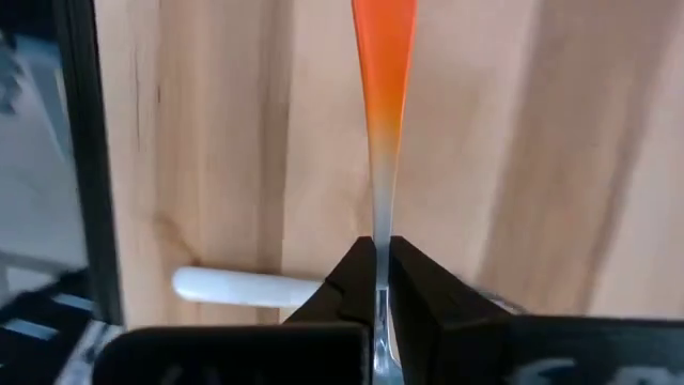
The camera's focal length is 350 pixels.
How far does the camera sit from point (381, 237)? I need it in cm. approx. 9.9 cm
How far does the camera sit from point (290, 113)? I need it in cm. approx. 14.6 cm
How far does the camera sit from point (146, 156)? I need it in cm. approx. 16.6 cm
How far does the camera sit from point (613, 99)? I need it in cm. approx. 12.0 cm
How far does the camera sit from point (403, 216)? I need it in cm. approx. 14.6 cm
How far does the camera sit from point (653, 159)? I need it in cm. approx. 12.2 cm
